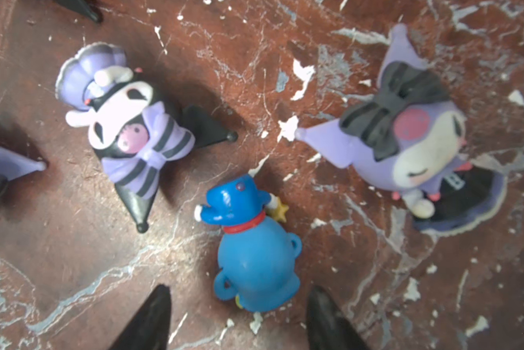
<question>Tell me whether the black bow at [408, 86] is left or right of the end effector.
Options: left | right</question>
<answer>right</answer>
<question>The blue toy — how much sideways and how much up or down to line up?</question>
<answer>Right 1.0 cm; up 1.4 cm.</answer>
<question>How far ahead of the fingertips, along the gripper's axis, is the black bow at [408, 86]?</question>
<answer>2.0 cm.</answer>
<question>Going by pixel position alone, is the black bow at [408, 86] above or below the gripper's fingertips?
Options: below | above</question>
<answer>above</answer>
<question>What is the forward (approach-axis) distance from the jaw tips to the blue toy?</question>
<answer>0.7 cm.</answer>
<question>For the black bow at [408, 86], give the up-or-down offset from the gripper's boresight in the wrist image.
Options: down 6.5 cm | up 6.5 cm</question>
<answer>up 6.5 cm</answer>
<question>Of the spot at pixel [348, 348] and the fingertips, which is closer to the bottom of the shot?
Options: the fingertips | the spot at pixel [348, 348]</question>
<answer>the spot at pixel [348, 348]</answer>
